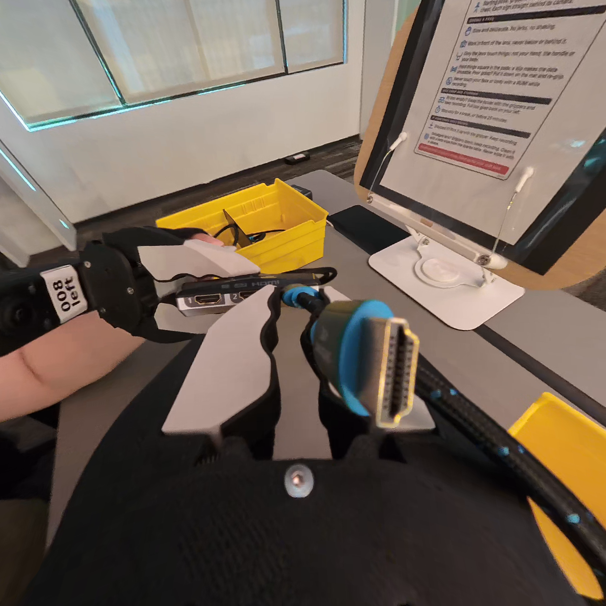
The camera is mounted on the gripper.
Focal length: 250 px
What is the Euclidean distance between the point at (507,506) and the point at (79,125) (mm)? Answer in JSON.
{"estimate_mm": 3016}

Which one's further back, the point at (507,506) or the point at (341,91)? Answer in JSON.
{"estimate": "point at (341,91)"}

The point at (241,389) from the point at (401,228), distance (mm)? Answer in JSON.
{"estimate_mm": 593}

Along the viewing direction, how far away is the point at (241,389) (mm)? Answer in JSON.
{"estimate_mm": 73}

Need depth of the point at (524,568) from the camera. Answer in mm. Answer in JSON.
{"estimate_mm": 42}

